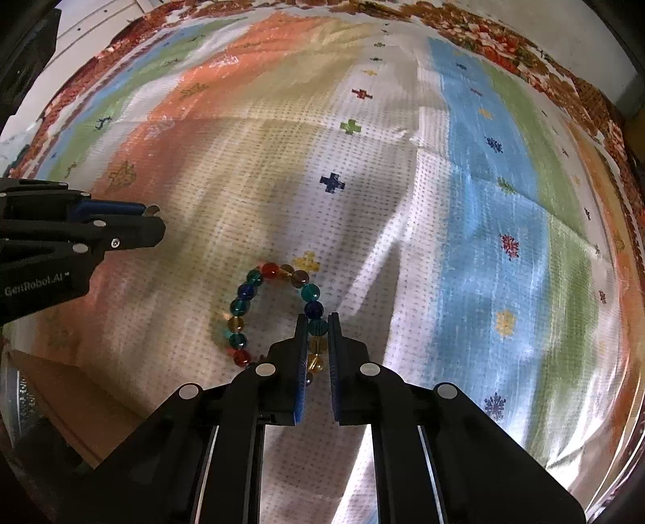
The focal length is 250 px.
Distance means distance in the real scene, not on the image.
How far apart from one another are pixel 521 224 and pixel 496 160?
66 millimetres

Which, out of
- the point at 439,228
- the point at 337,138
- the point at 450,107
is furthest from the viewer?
the point at 450,107

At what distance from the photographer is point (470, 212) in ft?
0.505

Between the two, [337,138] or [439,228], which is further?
[337,138]

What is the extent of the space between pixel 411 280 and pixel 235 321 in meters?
0.100

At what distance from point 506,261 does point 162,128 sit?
32.6 cm

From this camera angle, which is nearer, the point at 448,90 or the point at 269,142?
the point at 269,142

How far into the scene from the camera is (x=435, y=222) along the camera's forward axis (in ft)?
0.490

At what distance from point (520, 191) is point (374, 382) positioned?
216 mm

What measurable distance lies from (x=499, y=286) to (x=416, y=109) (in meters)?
0.167

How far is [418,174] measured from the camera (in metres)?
0.159

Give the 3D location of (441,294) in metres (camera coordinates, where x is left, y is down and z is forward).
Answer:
(-0.071, 0.018, 0.135)

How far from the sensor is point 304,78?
20.3cm

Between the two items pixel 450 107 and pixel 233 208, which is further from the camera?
pixel 450 107

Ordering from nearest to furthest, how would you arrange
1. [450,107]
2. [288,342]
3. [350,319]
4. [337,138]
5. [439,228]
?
[288,342], [350,319], [439,228], [337,138], [450,107]

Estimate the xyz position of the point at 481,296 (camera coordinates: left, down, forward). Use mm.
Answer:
(-104, 21, 136)

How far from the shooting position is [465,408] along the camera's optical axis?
0.053m

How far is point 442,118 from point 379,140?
0.268 feet

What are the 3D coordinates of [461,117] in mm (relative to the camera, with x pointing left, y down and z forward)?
(-141, -149, 189)

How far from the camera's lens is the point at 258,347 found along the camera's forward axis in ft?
0.403

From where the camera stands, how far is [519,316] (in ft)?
0.433

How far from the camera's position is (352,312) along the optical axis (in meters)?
0.128

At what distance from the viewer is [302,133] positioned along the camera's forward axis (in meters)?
0.171
